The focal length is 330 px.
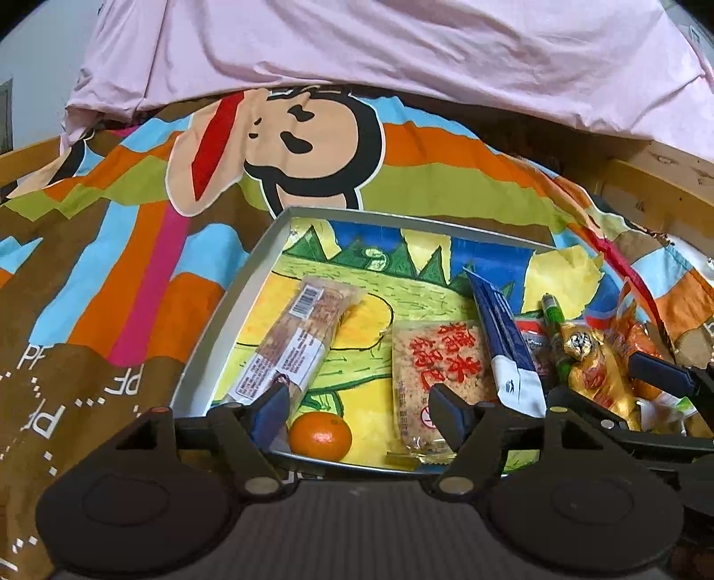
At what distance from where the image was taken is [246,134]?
375mm

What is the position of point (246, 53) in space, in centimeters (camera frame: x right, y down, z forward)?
(-20.3, -46.2, 43.8)

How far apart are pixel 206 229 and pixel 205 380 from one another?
14.1 centimetres

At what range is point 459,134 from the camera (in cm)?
43.8

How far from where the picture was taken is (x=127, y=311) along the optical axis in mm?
223

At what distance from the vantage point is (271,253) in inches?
11.98

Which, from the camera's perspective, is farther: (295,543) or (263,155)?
(263,155)

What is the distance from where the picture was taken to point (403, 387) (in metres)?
0.196

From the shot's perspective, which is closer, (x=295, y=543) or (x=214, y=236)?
(x=295, y=543)

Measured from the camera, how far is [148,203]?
304 millimetres

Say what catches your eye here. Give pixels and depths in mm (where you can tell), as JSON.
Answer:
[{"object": "long clear-wrapped bar", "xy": [298, 343]}, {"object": "shallow grey tray", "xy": [231, 294], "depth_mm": 237}, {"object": "pink sheet", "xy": [401, 67], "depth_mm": 433}, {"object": "green tube", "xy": [553, 321], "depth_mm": 250}, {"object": "striped cartoon bedspread", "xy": [111, 290], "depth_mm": 229}, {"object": "gold packet", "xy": [598, 379], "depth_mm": 181}]

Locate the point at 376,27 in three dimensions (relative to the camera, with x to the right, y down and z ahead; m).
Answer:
(0.030, -0.492, 0.419)

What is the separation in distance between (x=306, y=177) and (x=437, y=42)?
0.352 m

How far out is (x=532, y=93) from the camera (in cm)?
41.8

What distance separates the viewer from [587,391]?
17.5 centimetres

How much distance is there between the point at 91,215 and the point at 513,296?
467mm

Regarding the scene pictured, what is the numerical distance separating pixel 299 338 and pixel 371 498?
15.7 cm

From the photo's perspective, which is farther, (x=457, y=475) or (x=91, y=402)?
(x=91, y=402)
